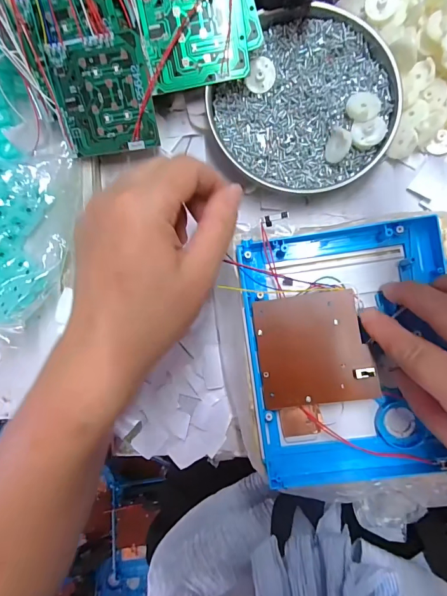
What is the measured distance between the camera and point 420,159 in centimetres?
27.2

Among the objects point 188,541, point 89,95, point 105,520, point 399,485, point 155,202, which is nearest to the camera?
point 155,202

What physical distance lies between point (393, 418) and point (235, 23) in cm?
28.8

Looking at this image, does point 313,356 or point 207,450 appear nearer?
point 313,356

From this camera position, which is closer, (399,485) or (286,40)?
(399,485)

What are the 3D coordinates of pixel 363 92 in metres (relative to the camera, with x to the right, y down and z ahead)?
(0.103, -0.151, 0.263)

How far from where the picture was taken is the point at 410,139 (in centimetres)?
26.3

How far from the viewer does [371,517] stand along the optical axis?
246 millimetres

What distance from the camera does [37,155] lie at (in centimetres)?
28.4

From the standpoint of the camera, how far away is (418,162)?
27.2 centimetres

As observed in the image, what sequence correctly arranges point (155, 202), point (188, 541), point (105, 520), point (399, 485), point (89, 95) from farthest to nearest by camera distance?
point (105, 520) > point (188, 541) > point (89, 95) > point (399, 485) > point (155, 202)

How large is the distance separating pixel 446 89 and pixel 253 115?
0.141 metres

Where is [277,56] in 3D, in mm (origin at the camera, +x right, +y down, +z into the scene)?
(41, -181, 269)

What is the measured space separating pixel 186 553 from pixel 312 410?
0.201 meters

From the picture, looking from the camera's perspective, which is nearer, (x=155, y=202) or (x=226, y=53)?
(x=155, y=202)

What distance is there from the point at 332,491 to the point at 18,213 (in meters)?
0.310

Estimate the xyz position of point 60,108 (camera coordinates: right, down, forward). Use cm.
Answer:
(-12.0, -13.9, 26.2)

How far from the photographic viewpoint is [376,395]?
22.8cm

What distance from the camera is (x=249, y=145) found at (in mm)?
272

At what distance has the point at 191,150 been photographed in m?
0.291

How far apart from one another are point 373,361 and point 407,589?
0.137m

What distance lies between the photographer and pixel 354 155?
26.3 cm

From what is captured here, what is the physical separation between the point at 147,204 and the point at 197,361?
0.152 meters
